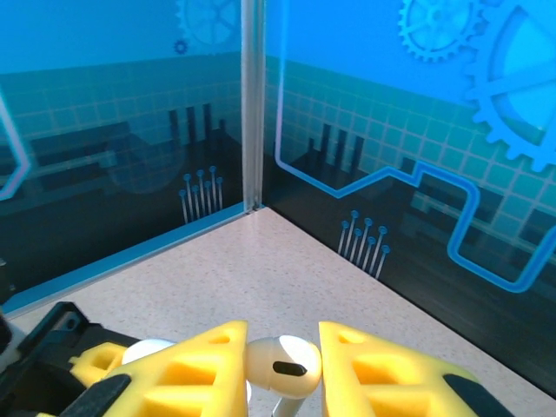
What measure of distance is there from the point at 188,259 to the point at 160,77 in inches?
15.70

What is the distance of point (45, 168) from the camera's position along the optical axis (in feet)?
2.058

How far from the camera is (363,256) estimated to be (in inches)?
30.59

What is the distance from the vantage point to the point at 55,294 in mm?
683

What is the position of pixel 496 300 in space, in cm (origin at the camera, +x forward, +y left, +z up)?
(57.8, -37.3, -15.1)

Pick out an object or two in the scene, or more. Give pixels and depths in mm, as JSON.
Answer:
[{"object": "corner post", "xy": [252, 104], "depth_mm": 858}]

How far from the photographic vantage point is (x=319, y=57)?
693mm

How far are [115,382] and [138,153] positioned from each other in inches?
29.41

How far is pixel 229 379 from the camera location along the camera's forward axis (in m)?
0.062

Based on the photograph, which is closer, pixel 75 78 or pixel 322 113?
pixel 75 78

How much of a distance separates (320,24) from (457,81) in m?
0.295

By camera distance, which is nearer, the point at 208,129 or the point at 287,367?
the point at 287,367

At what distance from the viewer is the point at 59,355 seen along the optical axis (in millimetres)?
173

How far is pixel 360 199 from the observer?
0.730 meters

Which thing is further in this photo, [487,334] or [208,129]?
[208,129]

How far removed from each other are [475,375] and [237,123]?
29.18 inches

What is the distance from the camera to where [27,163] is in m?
0.606

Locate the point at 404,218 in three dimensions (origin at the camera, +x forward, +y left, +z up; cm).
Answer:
(66.5, -24.5, -1.3)
